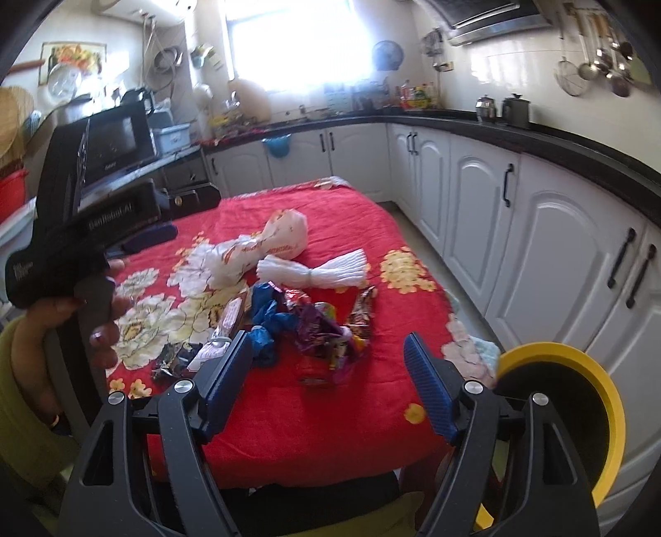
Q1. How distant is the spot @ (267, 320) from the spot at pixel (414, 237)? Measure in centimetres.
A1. 134.8

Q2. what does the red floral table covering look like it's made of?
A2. Fabric, by the look of it

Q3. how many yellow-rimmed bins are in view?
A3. There is one yellow-rimmed bin.

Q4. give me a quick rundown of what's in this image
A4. A gripper with blue-padded jaws faces a kitchen table with a red floral cover holding a pile of shiny wrappers and white bundled items, with white cabinets behind, a yellow-rimmed bin at the right and a hand holding a black device at the left.

